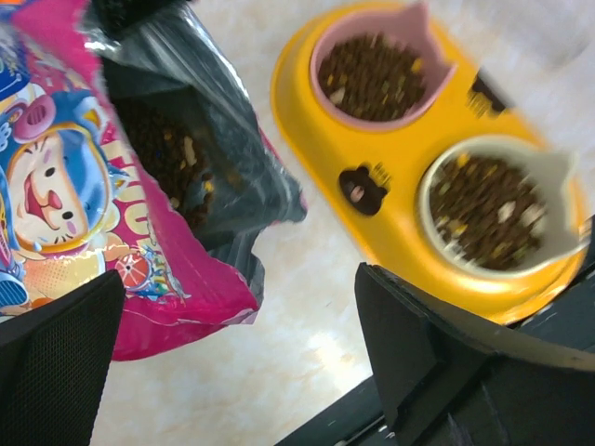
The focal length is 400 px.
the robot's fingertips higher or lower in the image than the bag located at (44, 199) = Lower
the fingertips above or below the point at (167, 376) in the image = Above
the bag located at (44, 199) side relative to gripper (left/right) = Left
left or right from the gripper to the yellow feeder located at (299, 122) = Right
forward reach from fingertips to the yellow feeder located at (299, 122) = 26.4 centimeters
